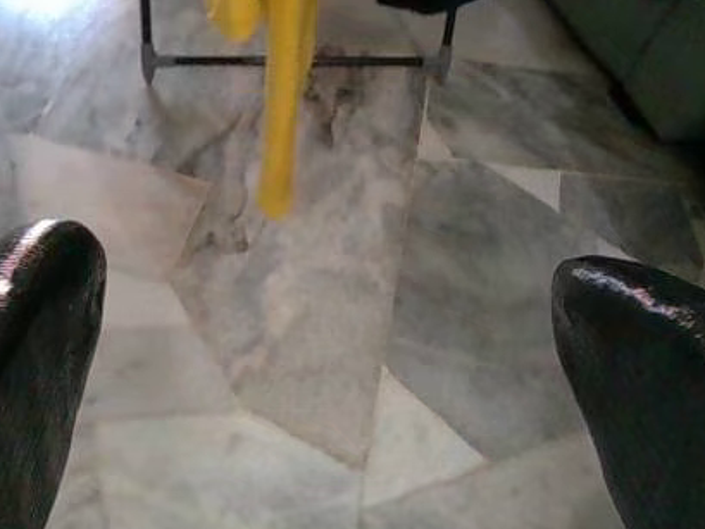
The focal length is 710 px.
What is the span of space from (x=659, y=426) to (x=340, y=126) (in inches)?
46.12

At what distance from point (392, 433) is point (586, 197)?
0.586 meters

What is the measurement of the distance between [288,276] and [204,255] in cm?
12.5

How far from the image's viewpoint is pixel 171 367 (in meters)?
0.877

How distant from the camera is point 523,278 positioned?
108.8cm

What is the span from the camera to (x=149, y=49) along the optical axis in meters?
1.173

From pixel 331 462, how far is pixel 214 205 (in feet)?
1.397

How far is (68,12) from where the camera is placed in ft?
4.228

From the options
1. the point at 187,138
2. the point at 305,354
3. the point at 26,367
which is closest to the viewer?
the point at 26,367

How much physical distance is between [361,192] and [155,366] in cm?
44.2

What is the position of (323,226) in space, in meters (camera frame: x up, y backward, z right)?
(0.058, -1.071, -0.046)

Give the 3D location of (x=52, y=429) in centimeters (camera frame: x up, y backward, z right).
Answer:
(-2.0, -8.1, -3.5)

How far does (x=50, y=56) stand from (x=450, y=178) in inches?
29.28

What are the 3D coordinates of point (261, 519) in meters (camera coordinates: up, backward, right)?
(-0.285, -0.792, -0.103)

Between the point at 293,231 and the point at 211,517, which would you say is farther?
the point at 293,231

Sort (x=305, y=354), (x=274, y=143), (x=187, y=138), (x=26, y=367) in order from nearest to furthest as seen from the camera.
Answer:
(x=26, y=367)
(x=274, y=143)
(x=305, y=354)
(x=187, y=138)

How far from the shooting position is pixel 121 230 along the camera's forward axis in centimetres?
99.1

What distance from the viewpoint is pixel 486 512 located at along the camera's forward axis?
2.817ft

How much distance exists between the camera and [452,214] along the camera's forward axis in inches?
44.95

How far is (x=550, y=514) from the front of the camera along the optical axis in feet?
2.879

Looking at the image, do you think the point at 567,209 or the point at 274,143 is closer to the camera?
the point at 274,143

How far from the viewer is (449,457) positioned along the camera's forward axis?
2.916ft

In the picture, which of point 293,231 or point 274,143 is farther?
point 293,231
